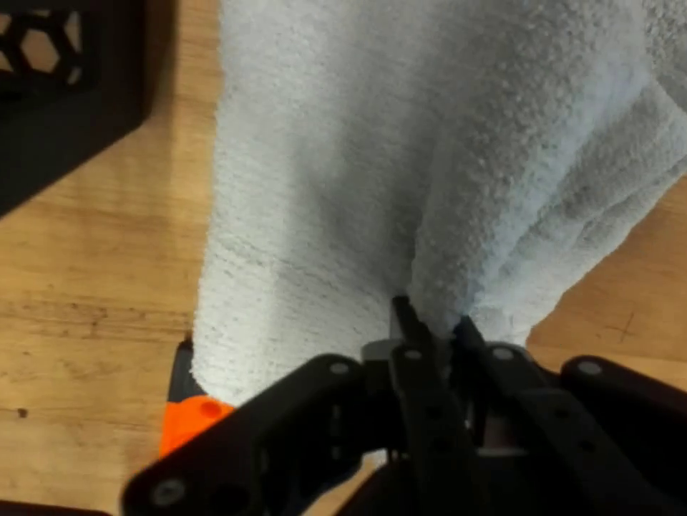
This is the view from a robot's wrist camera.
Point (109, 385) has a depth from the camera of 250 mm.
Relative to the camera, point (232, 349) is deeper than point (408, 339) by 39 mm.
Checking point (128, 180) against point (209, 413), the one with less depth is point (128, 180).
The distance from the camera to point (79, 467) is 278 mm.
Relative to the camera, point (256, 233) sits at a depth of 163 mm.
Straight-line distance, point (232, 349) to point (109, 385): 108 mm.
